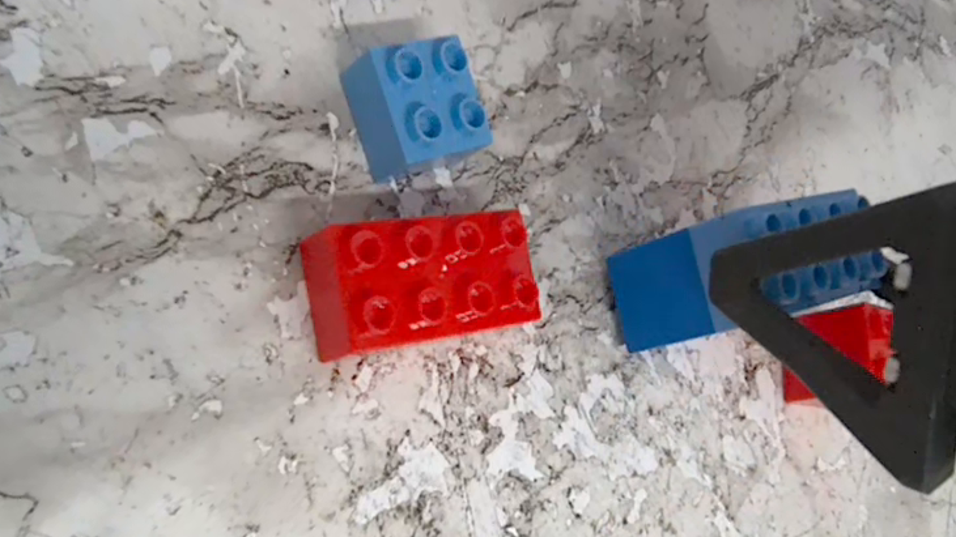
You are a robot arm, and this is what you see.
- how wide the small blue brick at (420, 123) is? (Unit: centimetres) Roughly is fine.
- 4 centimetres.
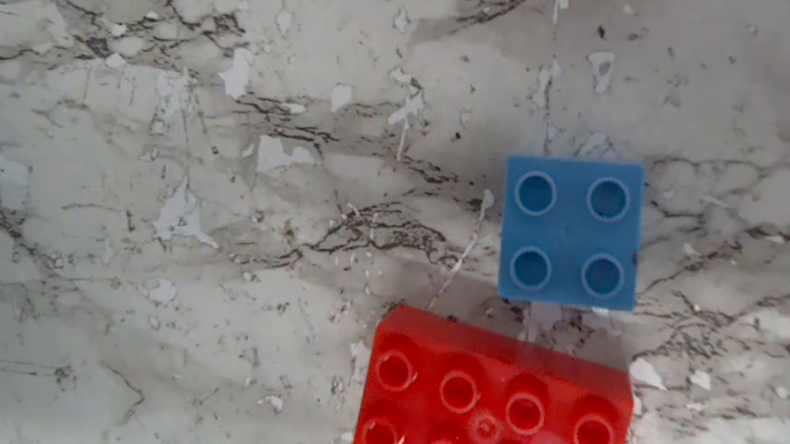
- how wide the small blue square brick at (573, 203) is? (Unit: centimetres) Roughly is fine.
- 3 centimetres.
